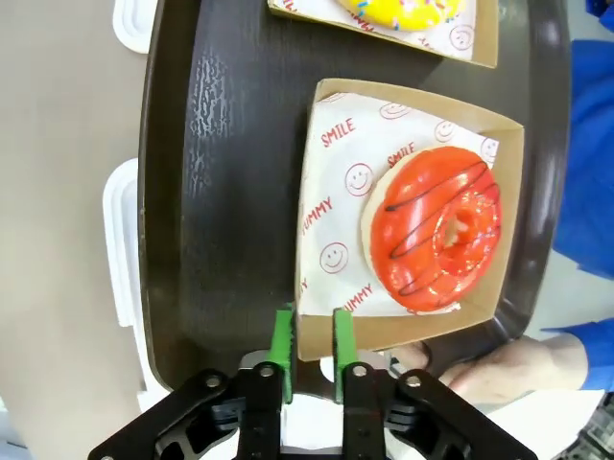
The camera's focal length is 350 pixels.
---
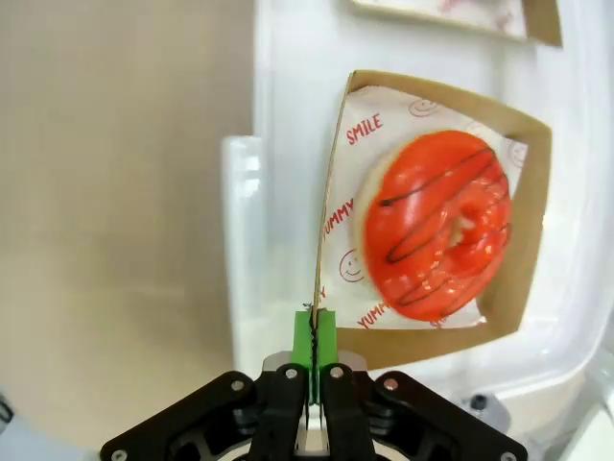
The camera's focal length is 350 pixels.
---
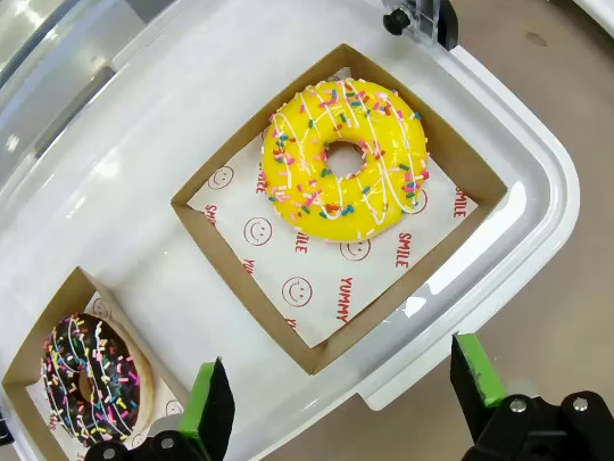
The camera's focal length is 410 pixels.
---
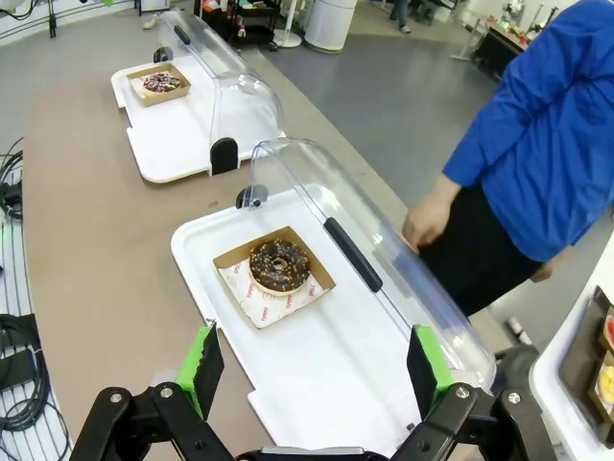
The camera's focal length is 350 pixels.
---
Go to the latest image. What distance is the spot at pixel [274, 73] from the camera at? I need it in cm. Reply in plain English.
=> It's about 260 cm away.
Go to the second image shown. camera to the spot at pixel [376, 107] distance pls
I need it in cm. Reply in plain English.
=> Approximately 17 cm.
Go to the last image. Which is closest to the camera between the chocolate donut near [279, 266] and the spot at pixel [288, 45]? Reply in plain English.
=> The chocolate donut near [279, 266] is in front.
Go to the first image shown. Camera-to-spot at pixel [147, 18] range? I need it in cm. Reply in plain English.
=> Depth: 28 cm.
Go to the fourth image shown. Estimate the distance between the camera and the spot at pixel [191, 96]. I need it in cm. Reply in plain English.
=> Looks like 77 cm.
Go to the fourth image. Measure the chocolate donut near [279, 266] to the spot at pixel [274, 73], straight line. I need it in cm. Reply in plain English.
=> About 250 cm.
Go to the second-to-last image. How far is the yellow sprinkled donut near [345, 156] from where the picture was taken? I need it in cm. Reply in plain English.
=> The depth is 25 cm.
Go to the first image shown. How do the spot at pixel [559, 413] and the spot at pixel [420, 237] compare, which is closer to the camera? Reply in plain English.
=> I'd say the spot at pixel [420, 237].
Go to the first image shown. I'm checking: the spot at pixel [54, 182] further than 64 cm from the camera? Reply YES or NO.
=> NO.
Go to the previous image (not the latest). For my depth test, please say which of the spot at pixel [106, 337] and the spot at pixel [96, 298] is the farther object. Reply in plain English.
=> It would be the spot at pixel [96, 298].
